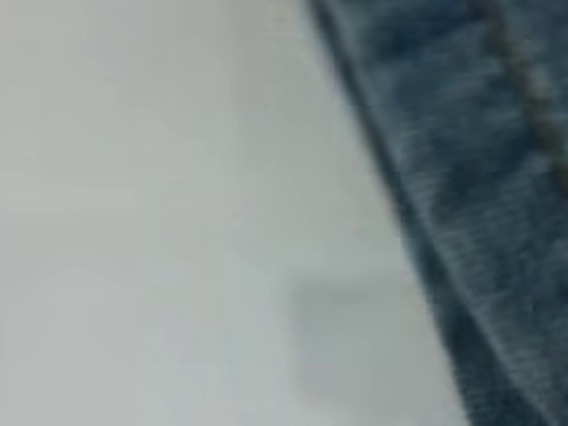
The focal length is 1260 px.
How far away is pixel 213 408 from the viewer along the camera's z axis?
20.3 centimetres

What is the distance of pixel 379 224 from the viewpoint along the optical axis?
7.45 inches

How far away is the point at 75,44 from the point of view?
194 mm

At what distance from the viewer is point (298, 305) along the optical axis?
0.195 meters

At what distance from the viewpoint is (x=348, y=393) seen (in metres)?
0.196

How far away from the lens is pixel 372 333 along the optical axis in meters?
0.193

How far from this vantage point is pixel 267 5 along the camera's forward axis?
0.614ft

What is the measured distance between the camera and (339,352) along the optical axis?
0.195 m

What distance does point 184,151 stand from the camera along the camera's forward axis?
0.195 metres
